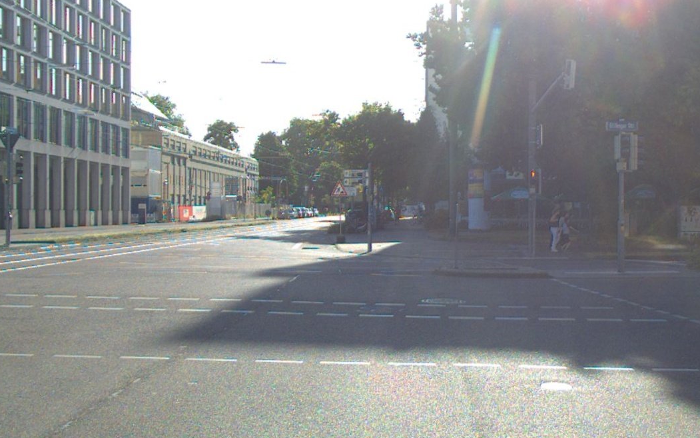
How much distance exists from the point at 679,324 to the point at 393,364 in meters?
5.87

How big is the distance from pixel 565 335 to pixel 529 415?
18.4 ft

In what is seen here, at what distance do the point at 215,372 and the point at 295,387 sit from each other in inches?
48.7

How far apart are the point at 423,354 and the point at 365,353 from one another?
65cm

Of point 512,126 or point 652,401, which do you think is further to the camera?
point 512,126

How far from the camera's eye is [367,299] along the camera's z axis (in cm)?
1923

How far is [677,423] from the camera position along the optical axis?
8118 mm

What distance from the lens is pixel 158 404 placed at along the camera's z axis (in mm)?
8850

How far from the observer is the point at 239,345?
12.7 m

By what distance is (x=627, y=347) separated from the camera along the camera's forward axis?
42.1ft

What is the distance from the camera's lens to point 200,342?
1290 centimetres

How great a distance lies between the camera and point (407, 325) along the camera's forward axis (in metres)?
15.1

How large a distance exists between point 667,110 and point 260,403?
36.3 m

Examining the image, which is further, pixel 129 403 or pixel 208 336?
pixel 208 336

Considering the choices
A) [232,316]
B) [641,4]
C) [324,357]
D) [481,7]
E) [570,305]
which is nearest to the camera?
[324,357]

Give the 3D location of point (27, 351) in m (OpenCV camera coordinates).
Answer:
(-3.43, 1.35, 11.90)

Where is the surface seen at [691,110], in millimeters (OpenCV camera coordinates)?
(13449, -4094, 41391)

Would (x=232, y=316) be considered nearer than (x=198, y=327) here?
No

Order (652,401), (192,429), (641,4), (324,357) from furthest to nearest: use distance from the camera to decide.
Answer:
(641,4)
(324,357)
(652,401)
(192,429)

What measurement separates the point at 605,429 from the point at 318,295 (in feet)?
39.6

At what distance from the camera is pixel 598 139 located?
142 ft

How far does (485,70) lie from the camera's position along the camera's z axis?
50429 mm

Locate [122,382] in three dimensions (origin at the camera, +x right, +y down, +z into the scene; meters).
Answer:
(-2.03, 1.39, 9.86)
